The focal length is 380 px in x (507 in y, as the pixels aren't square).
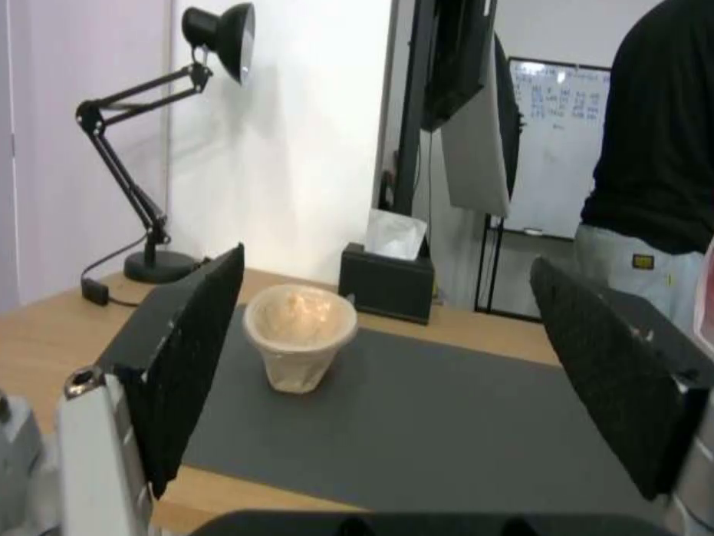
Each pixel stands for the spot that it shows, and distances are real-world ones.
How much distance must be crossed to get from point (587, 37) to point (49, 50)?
2999 millimetres

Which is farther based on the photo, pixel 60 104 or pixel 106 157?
pixel 60 104

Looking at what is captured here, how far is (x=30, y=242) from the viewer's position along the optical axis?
101.0 cm

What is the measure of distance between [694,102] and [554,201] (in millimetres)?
1755

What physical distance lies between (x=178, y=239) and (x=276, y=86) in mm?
394

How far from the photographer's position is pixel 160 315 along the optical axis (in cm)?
8.8

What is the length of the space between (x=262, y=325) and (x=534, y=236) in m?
2.666

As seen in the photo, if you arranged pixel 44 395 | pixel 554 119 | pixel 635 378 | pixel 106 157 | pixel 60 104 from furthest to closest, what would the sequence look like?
1. pixel 554 119
2. pixel 60 104
3. pixel 106 157
4. pixel 44 395
5. pixel 635 378

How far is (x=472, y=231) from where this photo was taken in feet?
9.623

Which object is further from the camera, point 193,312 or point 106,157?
point 106,157

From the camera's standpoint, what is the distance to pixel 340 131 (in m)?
0.909

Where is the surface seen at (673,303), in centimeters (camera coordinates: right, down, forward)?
(90.3, 7.6, 105.2)

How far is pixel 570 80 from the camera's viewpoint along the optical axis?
2539 millimetres

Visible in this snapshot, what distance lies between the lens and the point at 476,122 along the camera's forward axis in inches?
71.81

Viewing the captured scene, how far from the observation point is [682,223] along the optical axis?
1015 millimetres

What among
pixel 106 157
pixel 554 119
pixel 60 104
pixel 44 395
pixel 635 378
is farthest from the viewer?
pixel 554 119

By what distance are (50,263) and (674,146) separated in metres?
1.744

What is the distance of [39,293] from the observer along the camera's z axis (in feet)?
3.365

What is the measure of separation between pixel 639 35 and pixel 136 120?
1418mm

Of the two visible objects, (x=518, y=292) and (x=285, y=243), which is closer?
(x=285, y=243)

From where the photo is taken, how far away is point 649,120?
1052 mm

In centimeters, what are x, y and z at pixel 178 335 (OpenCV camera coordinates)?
(-4.1, 1.2, 8.5)

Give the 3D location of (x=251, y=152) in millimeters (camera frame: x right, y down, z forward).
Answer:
(-267, -218, 932)
